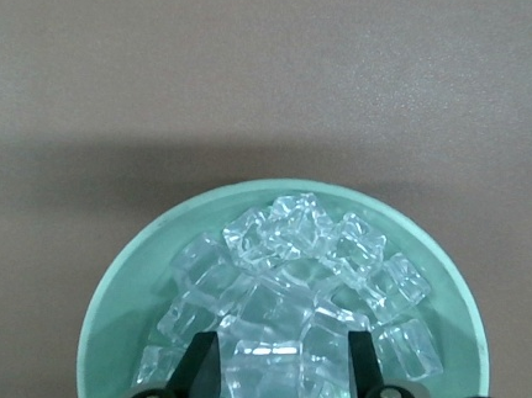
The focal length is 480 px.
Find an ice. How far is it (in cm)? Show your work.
Position in the image: (398, 286)
Edges: (371, 308), (416, 270)
Span in the image = √((416 - 371)² + (308 - 270)²) = 59 px
Actual span ≈ 2.2 cm
Distance from the camera = focal length × actual span / span in the image = 480 × 2.2 / 59 = 17.9 cm
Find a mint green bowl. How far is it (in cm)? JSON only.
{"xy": [131, 297], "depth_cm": 16.6}
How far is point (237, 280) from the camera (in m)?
0.175
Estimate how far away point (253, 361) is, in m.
0.172
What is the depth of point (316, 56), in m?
0.193
